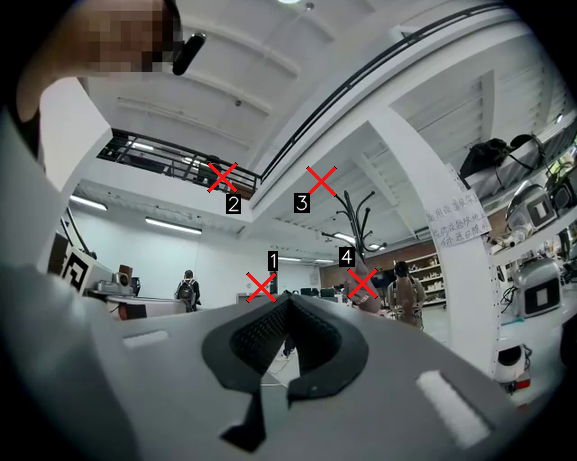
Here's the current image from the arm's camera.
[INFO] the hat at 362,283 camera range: 0.53 m.
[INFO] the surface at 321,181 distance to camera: 1.86 m.
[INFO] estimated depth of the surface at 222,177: 2.78 m.
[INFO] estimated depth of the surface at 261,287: 3.33 m.
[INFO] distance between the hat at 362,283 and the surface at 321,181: 1.62 m.
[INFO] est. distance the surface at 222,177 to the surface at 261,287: 2.86 m.
